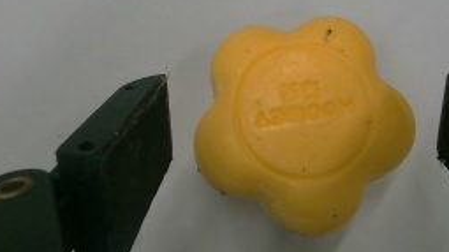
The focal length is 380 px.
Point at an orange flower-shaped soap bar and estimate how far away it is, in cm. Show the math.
Pixel: (307, 127)
Endpoints: (213, 67), (395, 166)
Apparent size = sqrt((395 - 213)**2 + (166 - 67)**2) = 207 px
True size ~ 5.9 cm
Depth = focal length * true size / apparent size = 380 * 5.9 / 207 = 10.8 cm
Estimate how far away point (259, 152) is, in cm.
10.2
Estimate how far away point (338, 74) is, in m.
0.107
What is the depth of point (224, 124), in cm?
10.5
